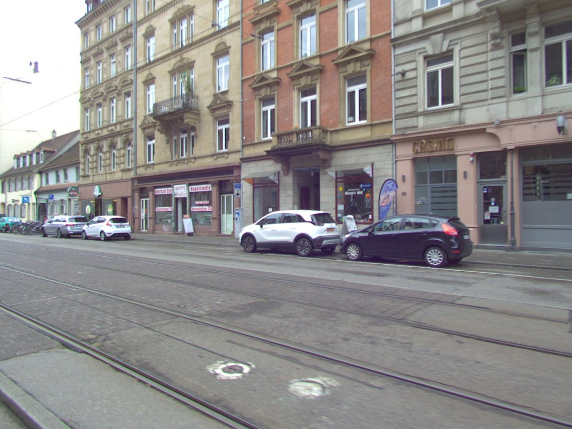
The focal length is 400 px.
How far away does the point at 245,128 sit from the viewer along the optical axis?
72.8 ft

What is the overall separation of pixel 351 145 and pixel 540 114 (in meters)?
7.04

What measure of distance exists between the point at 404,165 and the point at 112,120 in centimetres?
2501

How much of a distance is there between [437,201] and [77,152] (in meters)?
39.2

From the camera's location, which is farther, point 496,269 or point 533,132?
point 533,132

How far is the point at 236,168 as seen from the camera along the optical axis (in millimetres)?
22463

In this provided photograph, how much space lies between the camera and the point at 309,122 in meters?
19.8

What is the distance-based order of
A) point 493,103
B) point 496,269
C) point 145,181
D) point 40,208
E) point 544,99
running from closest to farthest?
point 496,269 < point 544,99 < point 493,103 < point 145,181 < point 40,208

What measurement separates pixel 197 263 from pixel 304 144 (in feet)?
30.1

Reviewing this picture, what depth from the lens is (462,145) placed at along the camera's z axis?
15030mm

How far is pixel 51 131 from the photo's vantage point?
5579 centimetres

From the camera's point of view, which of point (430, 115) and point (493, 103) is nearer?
point (493, 103)

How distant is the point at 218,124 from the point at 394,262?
1647cm

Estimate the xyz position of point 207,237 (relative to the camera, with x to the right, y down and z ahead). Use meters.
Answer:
(-4.66, 1.29, 23.61)

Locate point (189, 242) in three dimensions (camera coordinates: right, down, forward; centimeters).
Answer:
(-502, 140, 2077)

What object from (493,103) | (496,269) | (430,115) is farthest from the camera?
(430,115)

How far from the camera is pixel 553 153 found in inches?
532

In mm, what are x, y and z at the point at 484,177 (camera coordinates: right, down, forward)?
(7157, -1301, 14821)

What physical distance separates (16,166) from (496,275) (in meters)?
57.8

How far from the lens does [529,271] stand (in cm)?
918

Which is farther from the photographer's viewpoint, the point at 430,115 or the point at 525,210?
the point at 430,115

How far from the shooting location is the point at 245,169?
72.5ft

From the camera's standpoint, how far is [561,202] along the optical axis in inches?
529
